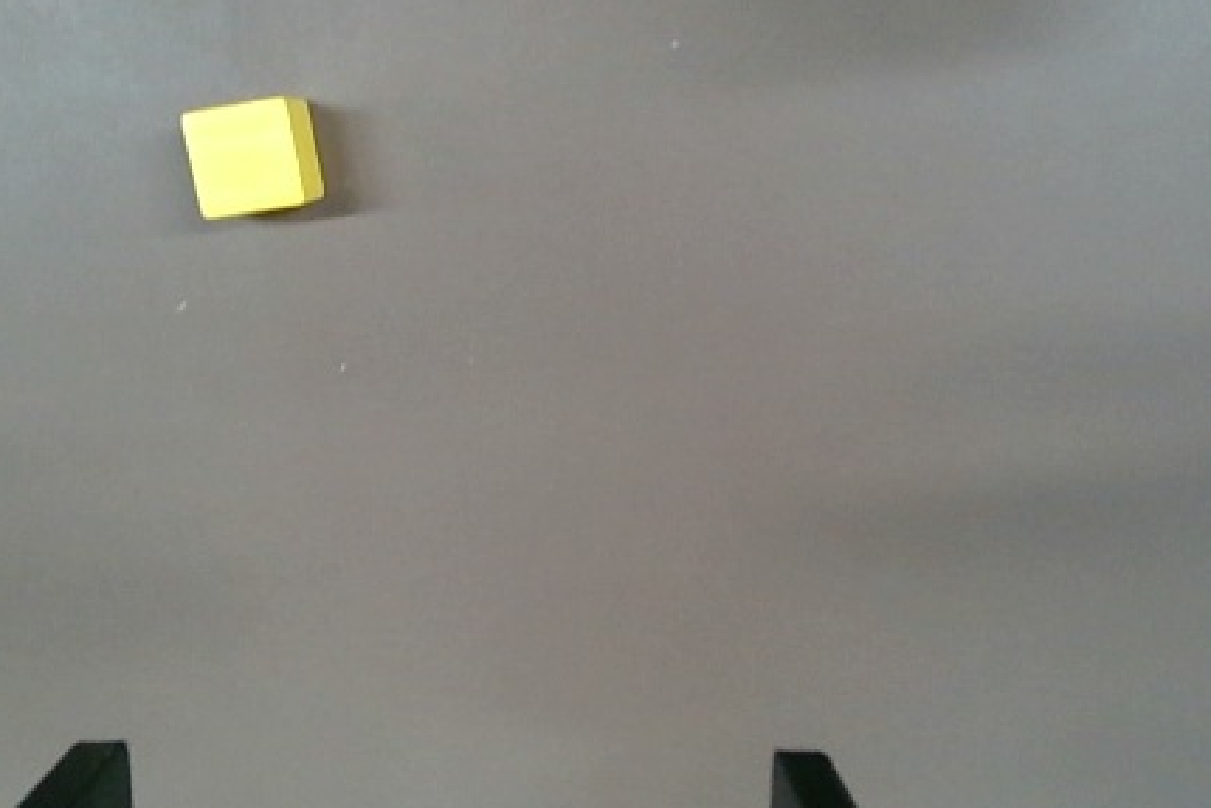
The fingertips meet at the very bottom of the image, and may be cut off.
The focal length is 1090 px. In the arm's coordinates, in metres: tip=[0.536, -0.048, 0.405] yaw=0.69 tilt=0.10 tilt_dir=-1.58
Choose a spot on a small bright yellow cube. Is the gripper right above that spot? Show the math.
Small bright yellow cube: pixel (254, 159)
Where the gripper would land: (556, 344)
Gap right in the image ≈ -0.138 m
Gap up in the image ≈ 0.096 m
Image right, in the arm's axes = (cos(yaw), sin(yaw)) = (cos(0.69), sin(0.69)) = (0.771, 0.637)
Image up, in the arm's axes = (-sin(yaw), cos(yaw)) = (-0.637, 0.771)
Move = gap right × image right + gap up × image up = -0.138 × (0.771, 0.637) + 0.096 × (-0.637, 0.771) = (-0.168, -0.014) m
New position = tip + move = (0.536, -0.048) + (-0.168, -0.014) = (0.368, -0.062) m
Length of the move = √((-0.168)² + (-0.014)²) = 0.169 m
Lined up (within 0.02 m)? 0.169 ≥ 0.02, so no
